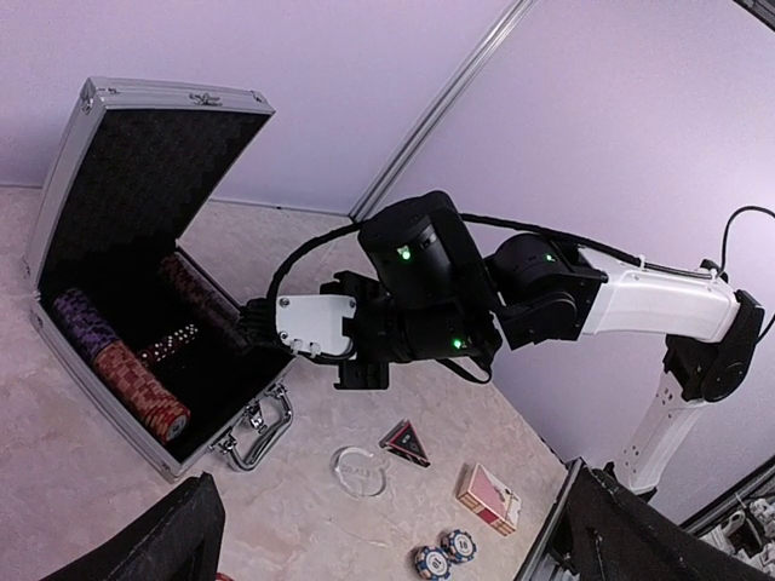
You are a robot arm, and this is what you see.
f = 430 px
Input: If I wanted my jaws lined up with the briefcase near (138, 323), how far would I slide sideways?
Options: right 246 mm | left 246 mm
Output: left 246 mm
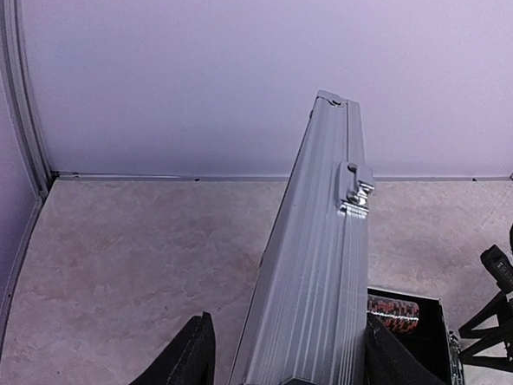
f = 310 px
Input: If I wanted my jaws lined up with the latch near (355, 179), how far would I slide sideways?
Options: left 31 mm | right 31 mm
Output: right 31 mm
